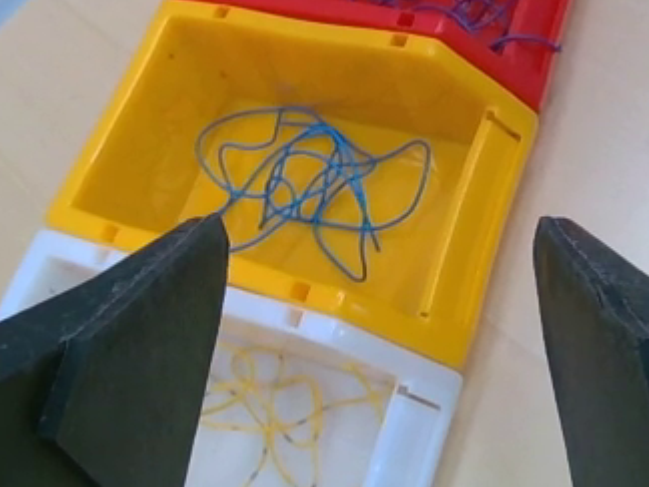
How far would my fingertips travel in a straight line to get to the yellow bin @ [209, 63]? No need to be exact.
=> 27 cm
